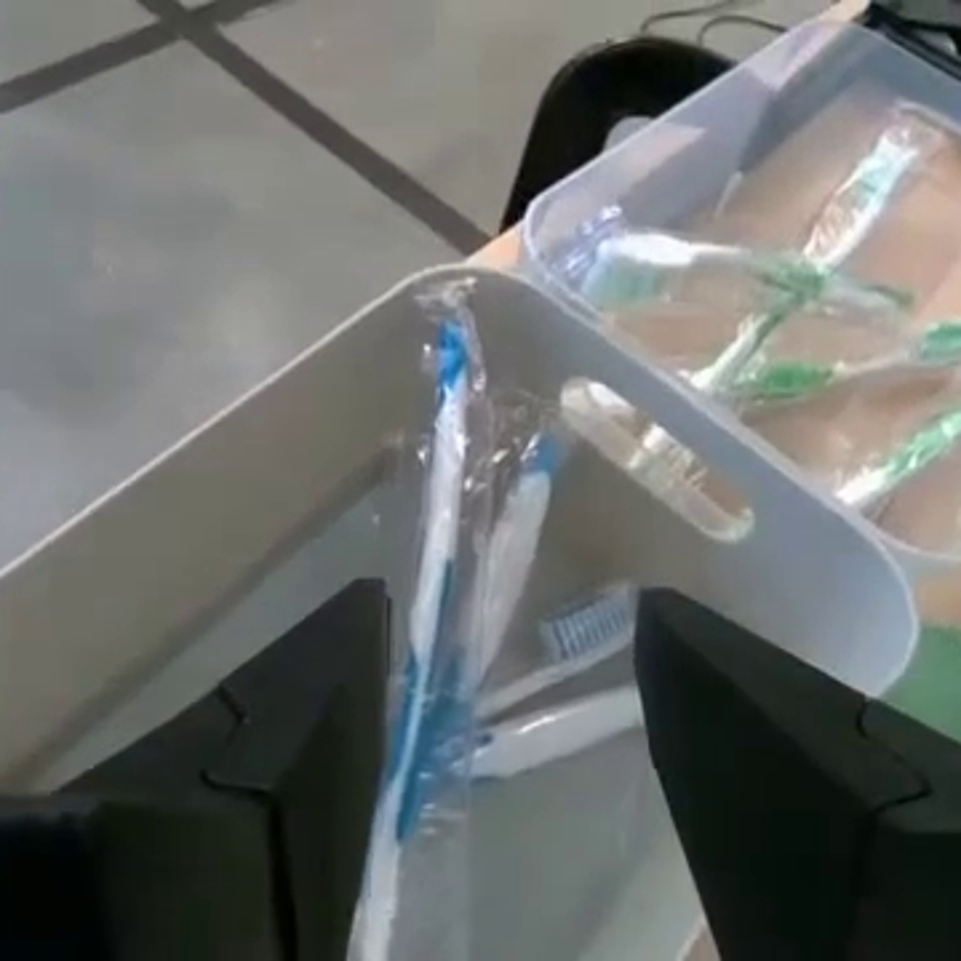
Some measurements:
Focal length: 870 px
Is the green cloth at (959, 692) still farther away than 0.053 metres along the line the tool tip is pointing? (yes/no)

Yes.

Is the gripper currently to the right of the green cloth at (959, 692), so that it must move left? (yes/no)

No.

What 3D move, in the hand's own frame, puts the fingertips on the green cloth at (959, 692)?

Right by 0.124 metres, down by 0.070 metres and forward by 0.095 metres.

